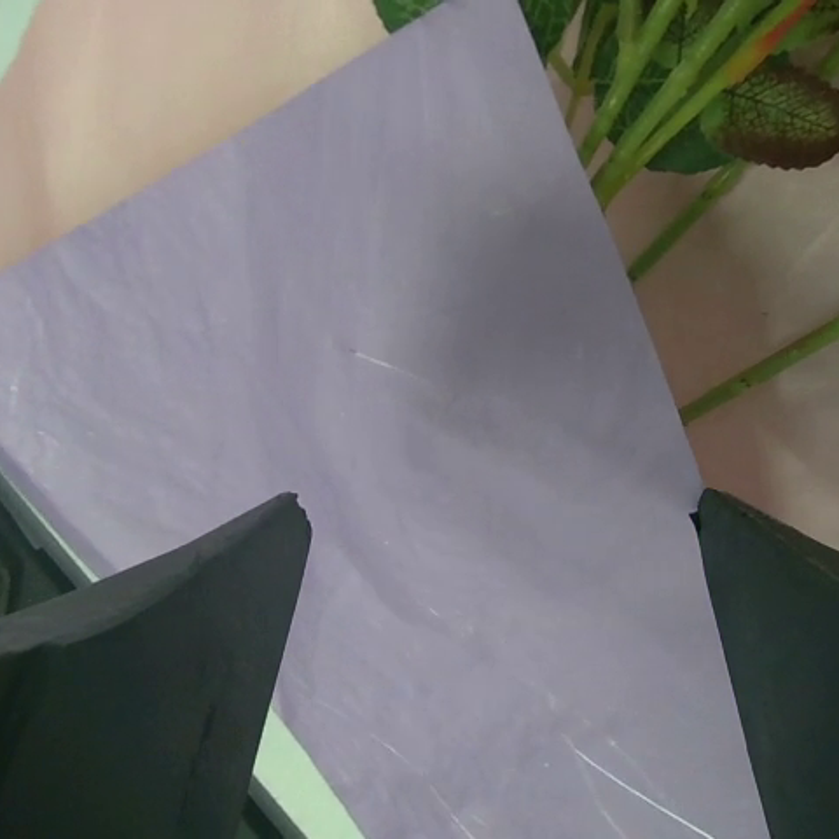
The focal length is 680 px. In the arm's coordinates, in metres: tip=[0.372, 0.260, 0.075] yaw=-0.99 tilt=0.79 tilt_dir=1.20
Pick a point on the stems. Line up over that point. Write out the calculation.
Stems: at (691, 79)
Where the gripper would land: (574, 463)
Error right in the picture ≈ 0.032 m
Error up in the picture ≈ 0.084 m
Picture right, in the arm's axes = (cos(yaw), sin(yaw)) = (cos(-0.99), sin(-0.99)) = (0.549, -0.836)
Picture up, in the arm's axes = (-sin(yaw), cos(yaw)) = (0.836, 0.549)
Move = error right × picture right + error up × picture up = 0.032 × (0.549, -0.836) + 0.084 × (0.836, 0.549) = (0.088, 0.019) m
Target = tip + move = (0.372, 0.260) + (0.088, 0.019) = (0.460, 0.279) m
Length of the move = √(0.088² + 0.019²) = 0.090 m
Lined up to begin with (within 0.02 m)? 0.090 ≥ 0.02, so no
